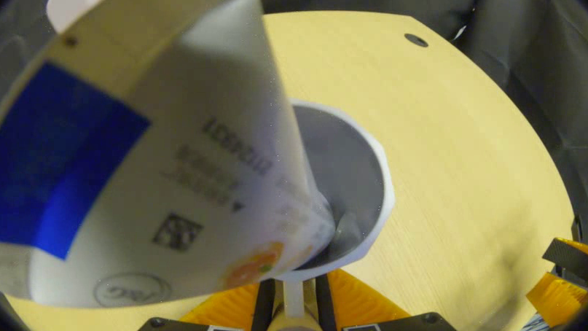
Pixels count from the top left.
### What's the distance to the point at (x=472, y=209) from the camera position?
192 mm

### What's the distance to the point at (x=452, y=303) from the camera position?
154 mm

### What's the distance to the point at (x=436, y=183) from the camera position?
203 mm

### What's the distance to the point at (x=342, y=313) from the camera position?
82 mm

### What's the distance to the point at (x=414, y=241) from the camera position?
172 mm

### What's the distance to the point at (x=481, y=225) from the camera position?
190 mm

